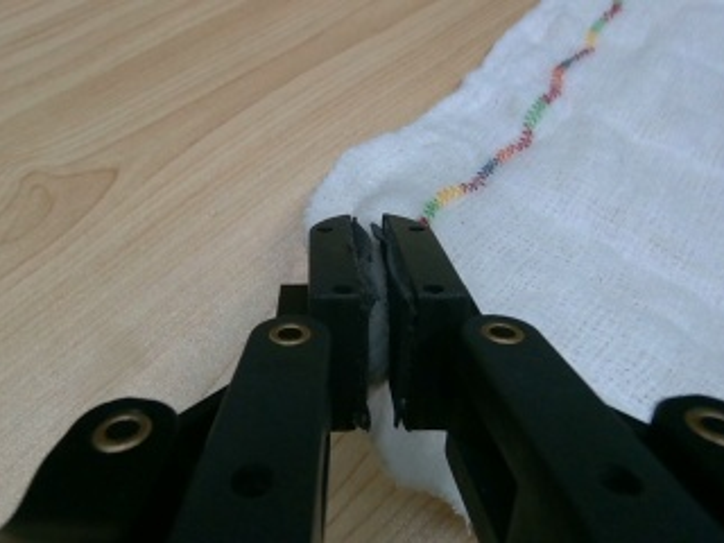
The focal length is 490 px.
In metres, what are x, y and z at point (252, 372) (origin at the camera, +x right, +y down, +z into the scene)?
(-0.015, 0.014, 0.067)

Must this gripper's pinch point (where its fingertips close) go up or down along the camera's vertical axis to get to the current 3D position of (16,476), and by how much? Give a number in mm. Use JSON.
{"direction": "down", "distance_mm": 39}

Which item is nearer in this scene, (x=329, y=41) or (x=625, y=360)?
(x=625, y=360)

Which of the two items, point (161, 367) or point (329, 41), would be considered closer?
point (161, 367)

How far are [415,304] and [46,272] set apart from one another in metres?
0.105

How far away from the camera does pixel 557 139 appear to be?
0.544ft

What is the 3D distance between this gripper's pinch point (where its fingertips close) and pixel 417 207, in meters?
0.036

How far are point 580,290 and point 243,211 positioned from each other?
95mm

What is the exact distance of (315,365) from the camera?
0.069 metres

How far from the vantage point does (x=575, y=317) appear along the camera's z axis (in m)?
0.124

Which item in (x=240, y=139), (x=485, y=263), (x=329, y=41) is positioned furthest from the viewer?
(x=329, y=41)

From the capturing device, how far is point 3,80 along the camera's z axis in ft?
0.520

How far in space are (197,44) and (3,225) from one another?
9.3cm

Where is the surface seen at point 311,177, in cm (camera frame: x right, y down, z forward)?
(-1.6, -2.9, 15.2)

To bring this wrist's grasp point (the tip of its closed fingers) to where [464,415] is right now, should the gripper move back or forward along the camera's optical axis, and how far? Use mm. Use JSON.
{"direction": "back", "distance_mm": 34}

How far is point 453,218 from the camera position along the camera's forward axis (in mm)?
140

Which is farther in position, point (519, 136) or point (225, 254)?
point (519, 136)

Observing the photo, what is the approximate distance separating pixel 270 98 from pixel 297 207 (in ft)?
0.153

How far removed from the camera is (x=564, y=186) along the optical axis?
0.152 m

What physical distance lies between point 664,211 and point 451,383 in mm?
106

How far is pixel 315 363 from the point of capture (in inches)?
2.73

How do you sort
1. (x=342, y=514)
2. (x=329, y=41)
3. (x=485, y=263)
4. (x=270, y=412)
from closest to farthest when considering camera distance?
(x=270, y=412) < (x=342, y=514) < (x=485, y=263) < (x=329, y=41)

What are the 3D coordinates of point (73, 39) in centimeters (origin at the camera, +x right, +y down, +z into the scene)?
(-10.5, -8.5, 17.1)

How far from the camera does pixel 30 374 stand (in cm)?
11.5

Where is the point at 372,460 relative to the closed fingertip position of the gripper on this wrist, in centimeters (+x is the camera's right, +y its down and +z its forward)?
(-0.1, 3.7, 0.1)

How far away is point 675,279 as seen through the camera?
0.135m

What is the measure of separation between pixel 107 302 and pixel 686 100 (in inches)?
8.02
